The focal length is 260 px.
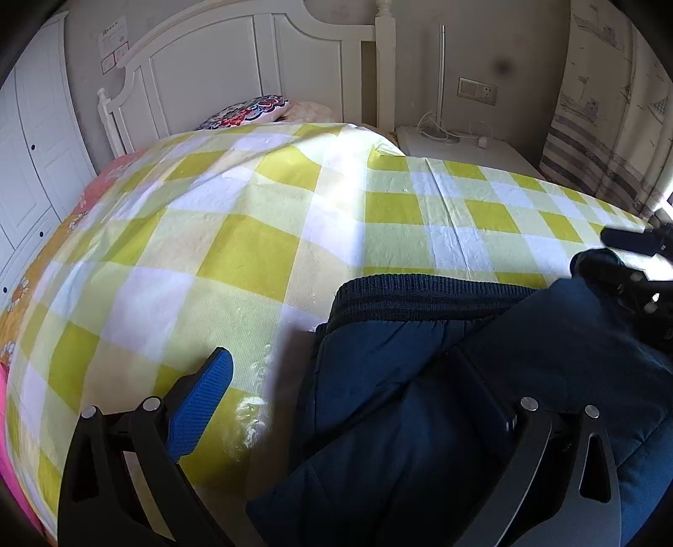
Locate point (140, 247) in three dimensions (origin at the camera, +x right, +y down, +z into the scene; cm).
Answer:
(-14.4, -2.3, 14.8)

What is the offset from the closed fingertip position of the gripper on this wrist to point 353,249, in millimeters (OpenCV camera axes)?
(12, -59, 81)

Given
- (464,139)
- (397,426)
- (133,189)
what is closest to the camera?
(397,426)

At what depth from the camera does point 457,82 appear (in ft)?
2.302

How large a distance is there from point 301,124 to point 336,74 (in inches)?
26.79

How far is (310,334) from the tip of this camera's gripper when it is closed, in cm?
2.3

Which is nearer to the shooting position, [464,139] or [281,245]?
[281,245]

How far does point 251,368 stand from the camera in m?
0.120

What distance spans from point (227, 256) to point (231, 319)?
0.140ft

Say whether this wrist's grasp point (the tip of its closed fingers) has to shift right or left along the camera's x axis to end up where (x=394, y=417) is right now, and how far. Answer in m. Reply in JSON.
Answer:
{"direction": "right", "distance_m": 0.022}

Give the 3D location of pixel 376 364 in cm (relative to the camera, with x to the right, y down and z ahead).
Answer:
(1.6, 3.6, 10.4)

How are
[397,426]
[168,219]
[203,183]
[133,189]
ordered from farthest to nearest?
[133,189], [203,183], [168,219], [397,426]

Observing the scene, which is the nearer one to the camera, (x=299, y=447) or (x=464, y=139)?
(x=299, y=447)

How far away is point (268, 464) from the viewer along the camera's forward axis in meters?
0.096

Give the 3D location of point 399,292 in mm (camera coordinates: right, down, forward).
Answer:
(27, 6, 114)

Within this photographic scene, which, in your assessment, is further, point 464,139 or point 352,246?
point 464,139

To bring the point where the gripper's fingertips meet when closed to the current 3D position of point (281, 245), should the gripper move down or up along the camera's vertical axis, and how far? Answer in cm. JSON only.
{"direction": "up", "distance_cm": 5.7}

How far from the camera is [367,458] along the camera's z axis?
0.080m

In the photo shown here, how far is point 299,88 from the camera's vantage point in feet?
2.551

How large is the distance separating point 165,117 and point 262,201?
1.215m

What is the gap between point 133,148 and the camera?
3.069ft

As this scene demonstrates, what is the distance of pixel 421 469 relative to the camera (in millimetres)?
76

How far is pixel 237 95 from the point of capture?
79.2 centimetres

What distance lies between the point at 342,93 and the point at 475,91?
526 mm

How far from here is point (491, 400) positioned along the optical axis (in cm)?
7.0

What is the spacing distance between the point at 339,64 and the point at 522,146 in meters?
0.844

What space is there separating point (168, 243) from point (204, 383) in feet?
0.373
